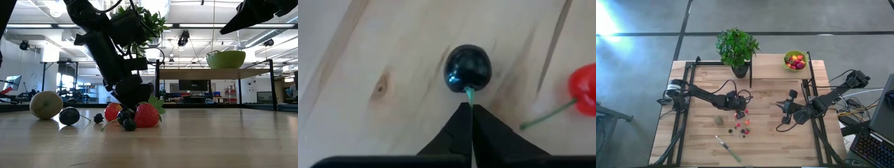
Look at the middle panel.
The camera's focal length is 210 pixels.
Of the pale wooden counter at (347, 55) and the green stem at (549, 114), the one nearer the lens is the green stem.
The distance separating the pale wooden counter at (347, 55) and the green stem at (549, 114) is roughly 12 centimeters.
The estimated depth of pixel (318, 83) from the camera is 13 centimeters.
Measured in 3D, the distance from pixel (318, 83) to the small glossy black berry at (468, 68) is 10 centimeters.
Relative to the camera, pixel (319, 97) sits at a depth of 13 centimeters.
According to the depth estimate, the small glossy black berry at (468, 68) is 10 centimeters from the camera.
